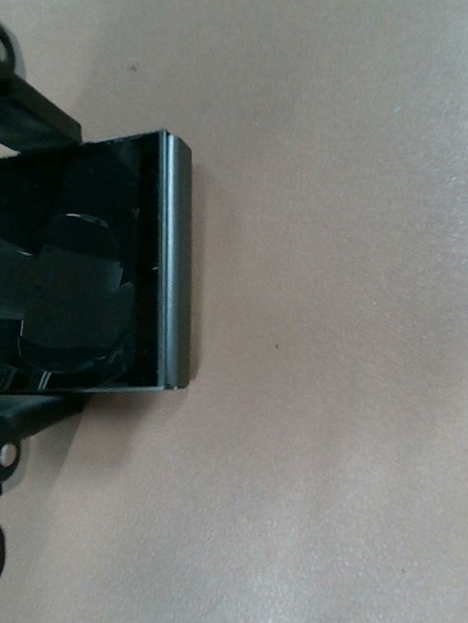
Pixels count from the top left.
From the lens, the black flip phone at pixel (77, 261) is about one hundred forty millimetres away.
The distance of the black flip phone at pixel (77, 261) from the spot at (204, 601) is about ninety-eight millimetres.
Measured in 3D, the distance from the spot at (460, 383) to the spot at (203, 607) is eighty-eight millimetres.
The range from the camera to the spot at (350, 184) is one hundred thirty-seven millimetres.
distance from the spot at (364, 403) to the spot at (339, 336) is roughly nineteen millimetres
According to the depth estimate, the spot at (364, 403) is one hundred twenty-seven millimetres from the camera.
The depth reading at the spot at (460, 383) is one hundred twenty-two millimetres.
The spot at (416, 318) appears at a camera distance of one hundred twenty-seven millimetres.
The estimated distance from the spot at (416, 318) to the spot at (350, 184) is forty-two millimetres.
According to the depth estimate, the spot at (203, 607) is one hundred thirty millimetres from the camera.
